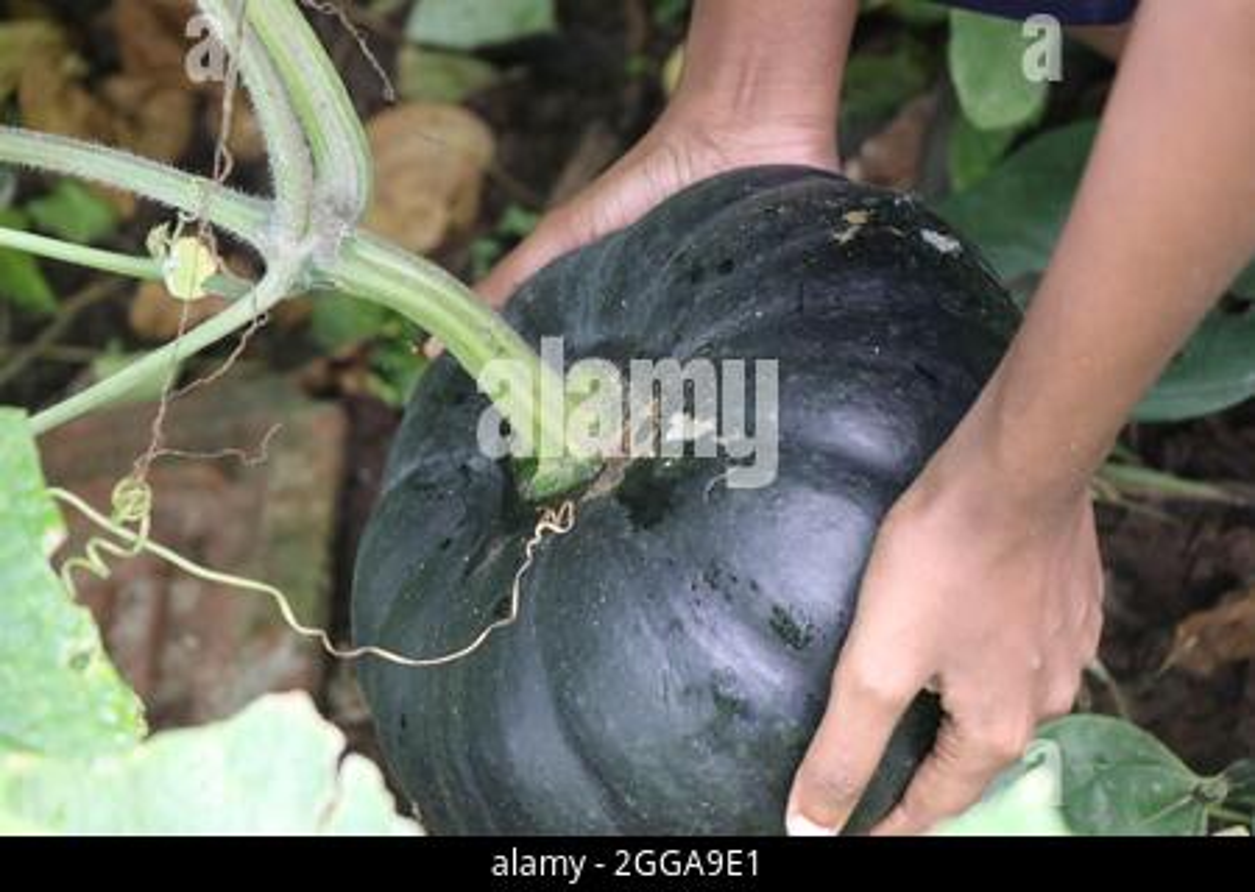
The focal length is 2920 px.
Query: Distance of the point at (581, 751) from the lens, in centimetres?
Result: From the lens, the point at (581, 751) is about 101.2 centimetres away.
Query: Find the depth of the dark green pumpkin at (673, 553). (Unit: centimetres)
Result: The dark green pumpkin at (673, 553) has a depth from the camera of 100.3 centimetres.
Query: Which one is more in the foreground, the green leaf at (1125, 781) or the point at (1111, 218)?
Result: The nearer to the camera, of the green leaf at (1125, 781) and the point at (1111, 218), is the point at (1111, 218).
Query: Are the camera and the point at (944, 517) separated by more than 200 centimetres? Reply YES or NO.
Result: NO
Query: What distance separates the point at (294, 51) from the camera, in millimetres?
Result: Seen from the camera, the point at (294, 51) lies at a depth of 905 millimetres.
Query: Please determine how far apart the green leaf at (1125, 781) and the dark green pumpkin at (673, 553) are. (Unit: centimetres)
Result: The distance separating the green leaf at (1125, 781) and the dark green pumpkin at (673, 553) is roughly 24.5 centimetres.
